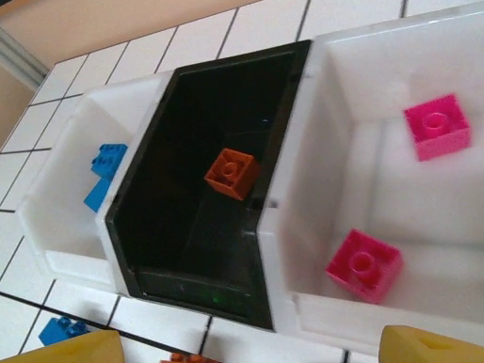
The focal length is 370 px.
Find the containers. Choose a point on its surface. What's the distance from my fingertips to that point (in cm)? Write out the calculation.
Where the fingertips would meet: pixel (249, 348), depth ≈ 9.3 cm
Containers: pixel (175, 227), depth ≈ 29.7 cm
Forward = object depth - fingertip depth = 29.7 - 9.3 = 20.4 cm
Right of the fingertips ≈ -5.4 cm
Down from the fingertips ≈ -2.2 cm
Distance = √(forward² + right² + down²) = √(20.4² + (-5.4)² + (-2.2)²) = 21.2 cm
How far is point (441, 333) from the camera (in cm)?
16.2
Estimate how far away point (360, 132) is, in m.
0.279
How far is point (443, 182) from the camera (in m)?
0.233
